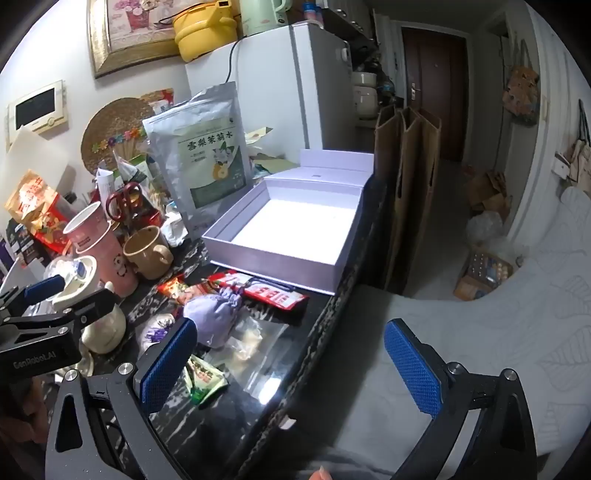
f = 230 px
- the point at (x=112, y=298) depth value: 12.6 cm
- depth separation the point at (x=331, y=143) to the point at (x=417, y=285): 47.7 cm
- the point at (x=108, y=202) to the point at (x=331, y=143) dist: 63.5 cm
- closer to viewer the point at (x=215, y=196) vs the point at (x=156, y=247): The point at (x=156, y=247)
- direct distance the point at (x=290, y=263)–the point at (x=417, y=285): 111.5 cm
